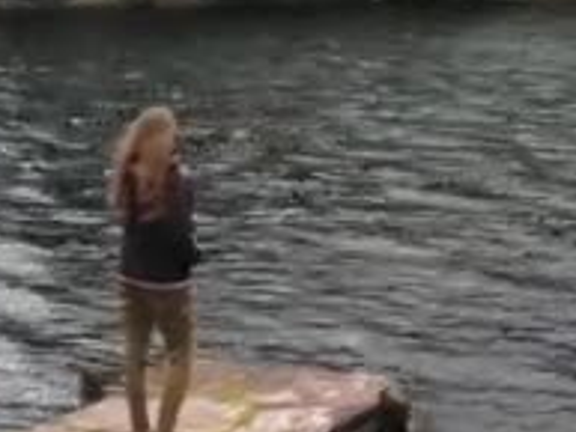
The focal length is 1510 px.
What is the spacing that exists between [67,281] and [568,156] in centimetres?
1386

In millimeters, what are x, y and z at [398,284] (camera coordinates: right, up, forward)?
(1757, -1096, 23972)

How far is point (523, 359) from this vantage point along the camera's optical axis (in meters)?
20.0

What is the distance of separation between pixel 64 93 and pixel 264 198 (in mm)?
15753

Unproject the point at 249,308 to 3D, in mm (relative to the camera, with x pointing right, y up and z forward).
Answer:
(-594, -1416, 22990)

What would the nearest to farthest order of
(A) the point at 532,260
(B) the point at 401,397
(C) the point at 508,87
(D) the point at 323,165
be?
(B) the point at 401,397 < (A) the point at 532,260 < (D) the point at 323,165 < (C) the point at 508,87

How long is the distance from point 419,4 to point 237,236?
5061 centimetres

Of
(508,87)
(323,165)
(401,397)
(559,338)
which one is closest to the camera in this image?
(401,397)

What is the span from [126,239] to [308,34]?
47770 millimetres

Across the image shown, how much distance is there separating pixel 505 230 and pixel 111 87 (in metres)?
21.5

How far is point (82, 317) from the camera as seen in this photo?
22552 mm

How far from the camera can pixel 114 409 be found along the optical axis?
17.0 m

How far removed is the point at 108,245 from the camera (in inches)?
1063

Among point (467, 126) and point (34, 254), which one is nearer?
point (34, 254)

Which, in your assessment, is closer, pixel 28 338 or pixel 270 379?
pixel 270 379

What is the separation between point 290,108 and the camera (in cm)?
4190

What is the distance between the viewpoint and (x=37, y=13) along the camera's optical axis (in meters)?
71.7

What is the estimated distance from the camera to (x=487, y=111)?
40.6m

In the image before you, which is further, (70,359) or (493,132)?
(493,132)

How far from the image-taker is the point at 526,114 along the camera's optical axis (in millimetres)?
39925

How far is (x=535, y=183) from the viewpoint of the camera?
31.2 metres

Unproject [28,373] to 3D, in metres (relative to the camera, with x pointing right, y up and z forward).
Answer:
(-3.47, -2.11, 20.05)

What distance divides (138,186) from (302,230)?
43.6 ft
